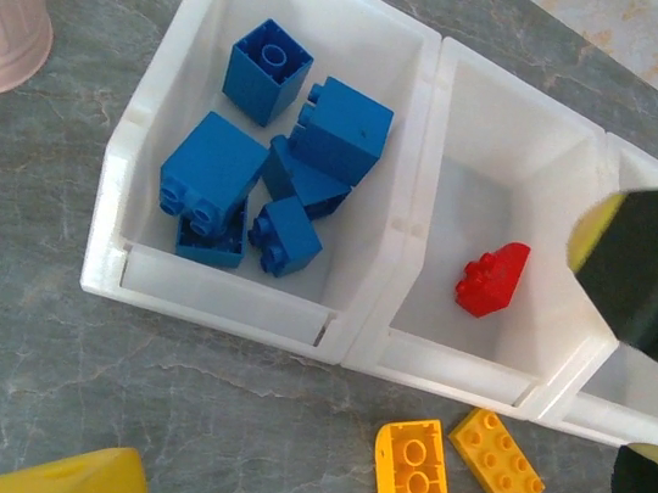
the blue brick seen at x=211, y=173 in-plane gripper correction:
left 7.1 centimeters and up 2.9 centimeters
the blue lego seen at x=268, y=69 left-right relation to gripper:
left
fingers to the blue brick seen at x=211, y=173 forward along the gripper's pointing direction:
13.8 centimeters
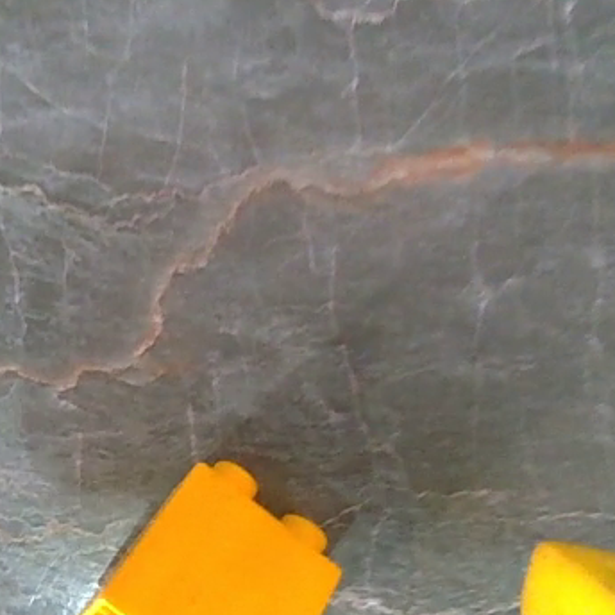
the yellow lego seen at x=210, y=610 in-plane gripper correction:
left 0.2 centimeters and down 1.7 centimeters
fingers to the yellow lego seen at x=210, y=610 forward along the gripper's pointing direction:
1.0 centimeters
